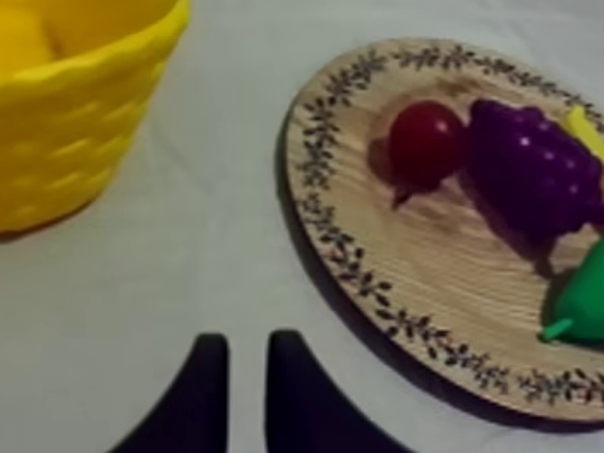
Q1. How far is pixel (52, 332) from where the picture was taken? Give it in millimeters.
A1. ~294 millimeters

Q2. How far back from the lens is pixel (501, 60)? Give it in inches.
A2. ~20.9 inches

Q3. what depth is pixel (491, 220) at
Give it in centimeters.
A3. ~41.7 centimeters

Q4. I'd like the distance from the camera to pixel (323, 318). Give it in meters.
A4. ~0.341 meters

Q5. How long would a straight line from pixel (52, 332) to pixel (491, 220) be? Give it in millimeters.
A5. ~274 millimeters

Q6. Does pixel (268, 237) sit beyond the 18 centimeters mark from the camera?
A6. yes

